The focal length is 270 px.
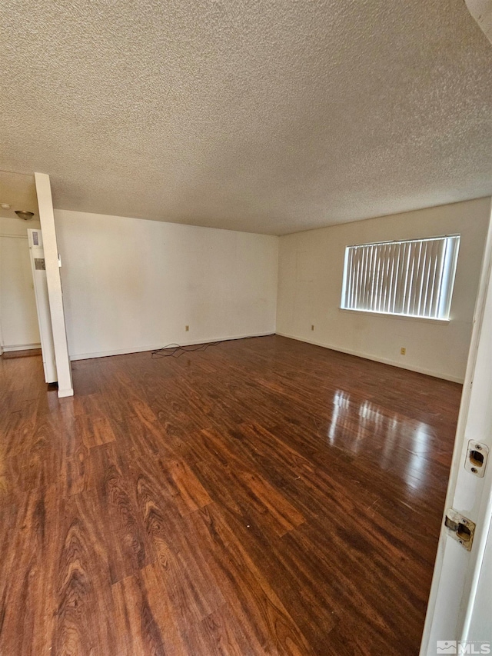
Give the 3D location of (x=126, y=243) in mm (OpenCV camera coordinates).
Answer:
(-2042, -1445, 4688)

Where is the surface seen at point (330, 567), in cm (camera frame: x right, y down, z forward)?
(40, 114, 131)

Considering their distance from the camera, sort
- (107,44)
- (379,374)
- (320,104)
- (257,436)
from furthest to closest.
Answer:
(379,374), (257,436), (320,104), (107,44)

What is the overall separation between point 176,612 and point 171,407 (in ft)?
6.06

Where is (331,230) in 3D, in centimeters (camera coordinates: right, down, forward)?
(162, -185, 520)

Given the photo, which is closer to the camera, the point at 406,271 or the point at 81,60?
the point at 81,60

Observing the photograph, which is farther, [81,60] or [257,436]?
[257,436]

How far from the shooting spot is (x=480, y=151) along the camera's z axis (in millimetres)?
2166

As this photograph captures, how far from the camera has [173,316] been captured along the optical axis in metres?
5.32

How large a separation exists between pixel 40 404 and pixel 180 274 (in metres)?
3.13

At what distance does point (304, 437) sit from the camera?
2.39m

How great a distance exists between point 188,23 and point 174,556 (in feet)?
7.89

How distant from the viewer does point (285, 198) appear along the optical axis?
11.5 ft

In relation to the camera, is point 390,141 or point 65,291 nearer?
point 390,141

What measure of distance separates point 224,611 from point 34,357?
16.3 feet

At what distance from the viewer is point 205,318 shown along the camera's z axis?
5.70m

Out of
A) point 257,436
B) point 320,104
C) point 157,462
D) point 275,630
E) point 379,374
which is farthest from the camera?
point 379,374

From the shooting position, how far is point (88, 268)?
4.43m

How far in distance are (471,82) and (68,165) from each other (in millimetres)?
3092

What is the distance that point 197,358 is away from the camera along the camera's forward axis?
462 cm

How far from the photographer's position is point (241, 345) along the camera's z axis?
557 centimetres

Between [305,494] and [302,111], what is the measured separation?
241 centimetres

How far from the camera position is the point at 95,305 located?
4.57m
